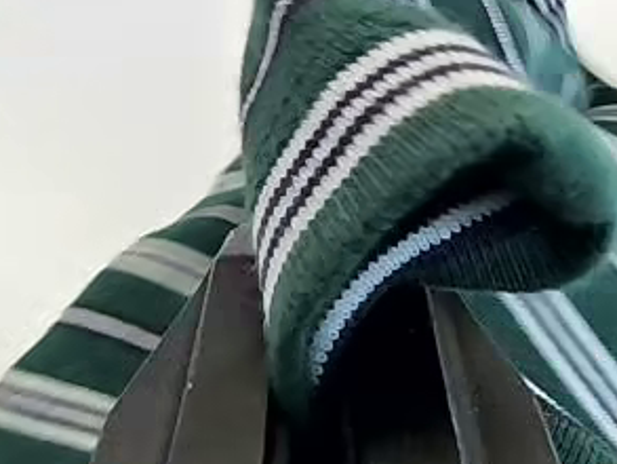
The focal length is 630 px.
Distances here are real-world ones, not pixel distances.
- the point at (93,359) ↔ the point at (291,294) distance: 7 cm.
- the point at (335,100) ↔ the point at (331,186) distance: 1 cm.
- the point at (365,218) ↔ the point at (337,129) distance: 1 cm.
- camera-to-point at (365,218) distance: 6 cm.
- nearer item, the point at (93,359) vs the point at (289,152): The point at (289,152).
